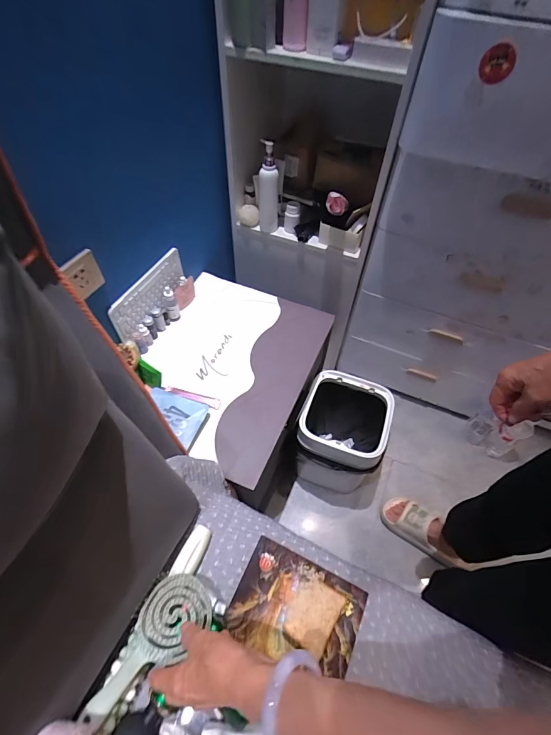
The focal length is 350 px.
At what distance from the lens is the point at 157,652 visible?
0.416 m

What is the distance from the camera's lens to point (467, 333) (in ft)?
3.193

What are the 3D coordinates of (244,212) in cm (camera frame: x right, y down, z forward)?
(-8.8, -43.8, 99.1)

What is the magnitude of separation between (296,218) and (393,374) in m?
0.605

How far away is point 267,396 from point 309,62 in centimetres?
68.0

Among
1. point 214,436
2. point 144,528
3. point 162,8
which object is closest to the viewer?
point 162,8

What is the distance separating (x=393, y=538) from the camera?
39.00 inches

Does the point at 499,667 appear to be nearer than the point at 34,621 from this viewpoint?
No

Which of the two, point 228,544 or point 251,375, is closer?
point 228,544

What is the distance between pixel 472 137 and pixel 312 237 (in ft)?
1.392

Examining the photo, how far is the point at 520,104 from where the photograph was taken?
57.4 cm

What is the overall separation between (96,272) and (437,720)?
719 mm

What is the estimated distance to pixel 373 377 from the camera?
1257 mm

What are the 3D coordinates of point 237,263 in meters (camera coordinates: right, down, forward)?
(-0.124, -0.339, 1.147)

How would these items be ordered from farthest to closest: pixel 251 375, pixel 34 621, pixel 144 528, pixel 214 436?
pixel 251 375
pixel 214 436
pixel 144 528
pixel 34 621

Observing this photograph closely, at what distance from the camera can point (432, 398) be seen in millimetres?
1212

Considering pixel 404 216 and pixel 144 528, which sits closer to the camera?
pixel 144 528

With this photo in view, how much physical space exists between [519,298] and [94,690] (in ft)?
3.442

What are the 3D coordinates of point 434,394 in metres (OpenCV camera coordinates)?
(0.539, 0.090, 1.192)

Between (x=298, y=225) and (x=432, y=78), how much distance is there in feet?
1.487

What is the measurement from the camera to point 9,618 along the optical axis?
1.080 feet

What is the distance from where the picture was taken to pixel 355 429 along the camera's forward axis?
1048 millimetres

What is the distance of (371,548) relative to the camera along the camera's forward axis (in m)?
0.988
